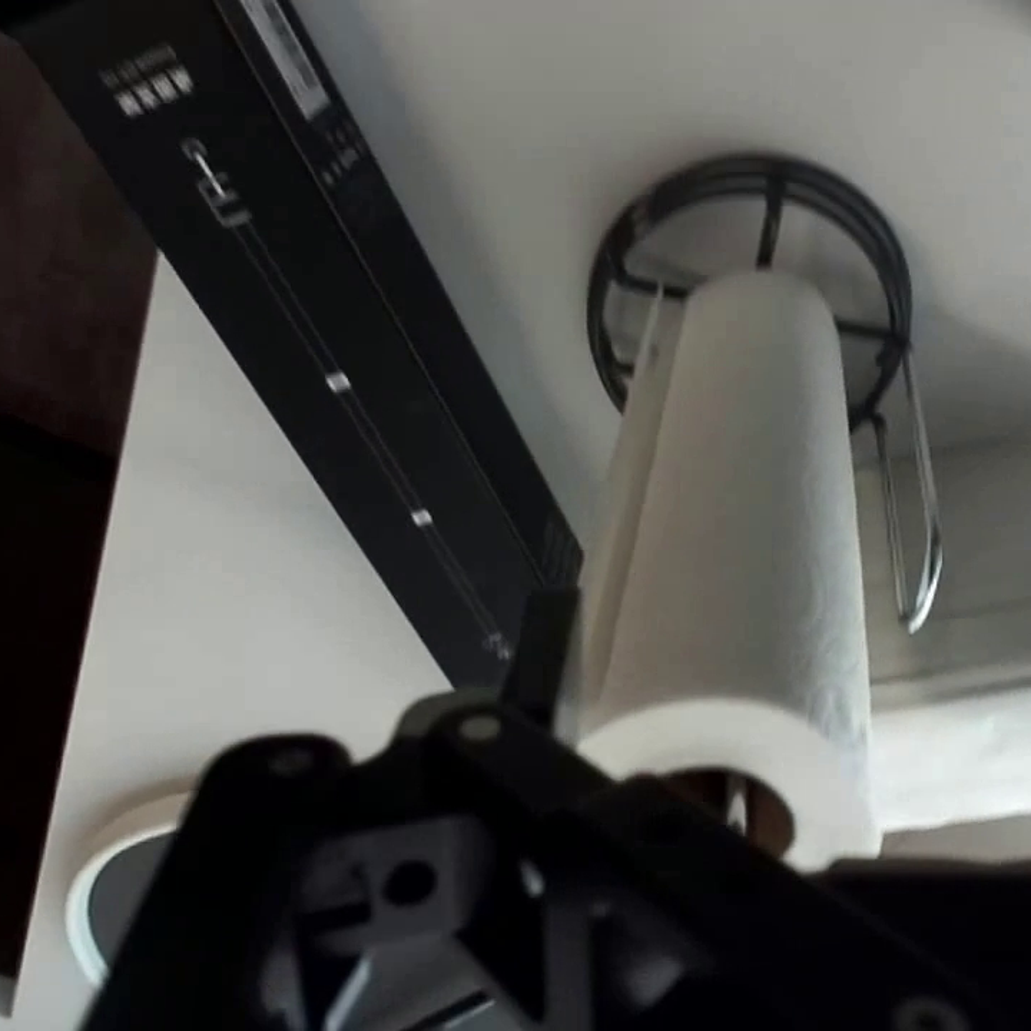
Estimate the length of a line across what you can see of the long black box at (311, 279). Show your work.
Actual size ≈ 10.5 cm
Endpoints: (226, 343), (402, 213)
Size in the image = √((402 - 226)² + (343 - 213)²) = 219 px
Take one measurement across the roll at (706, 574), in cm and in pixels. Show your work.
Actual size ≈ 8.8 cm
Endpoints: (584, 583), (860, 564)
Size in the image = √((860 - 584)² + (583 - 564)²) = 277 px
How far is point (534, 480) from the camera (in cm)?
59.9
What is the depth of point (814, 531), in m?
0.330
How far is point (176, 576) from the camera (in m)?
0.687
